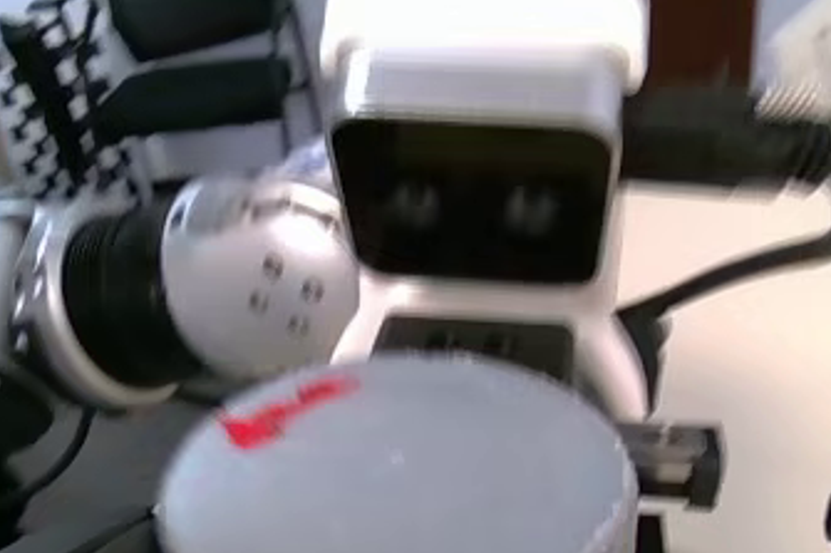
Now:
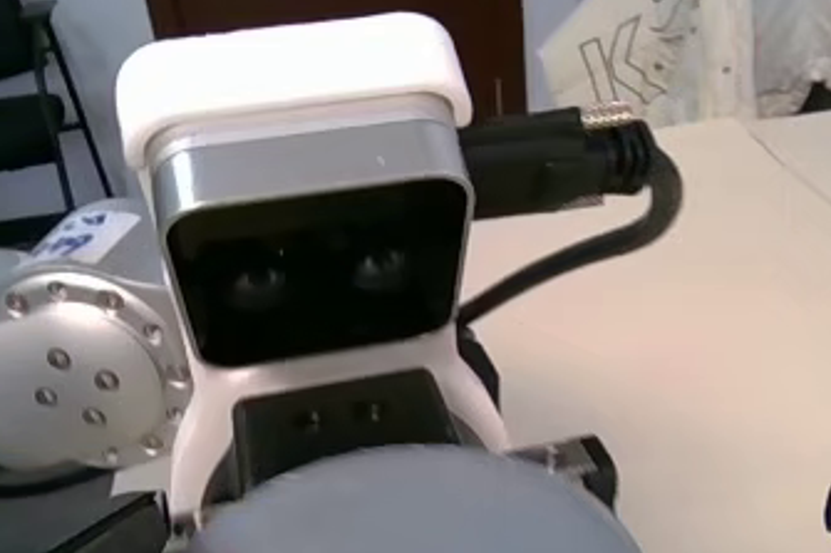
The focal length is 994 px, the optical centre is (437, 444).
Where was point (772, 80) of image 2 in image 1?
out of view
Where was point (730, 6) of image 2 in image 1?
out of view
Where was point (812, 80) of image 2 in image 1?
out of view
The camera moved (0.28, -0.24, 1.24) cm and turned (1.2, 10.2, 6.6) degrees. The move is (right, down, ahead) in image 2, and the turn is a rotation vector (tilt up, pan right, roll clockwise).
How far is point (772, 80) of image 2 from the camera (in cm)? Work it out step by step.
Same point in image 1: out of view, so can't triangulate
Estimated depth ≈ 120.4 cm
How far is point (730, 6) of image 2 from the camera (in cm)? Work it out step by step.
Same point in image 1: out of view, so can't triangulate
Estimated depth ≈ 126.8 cm
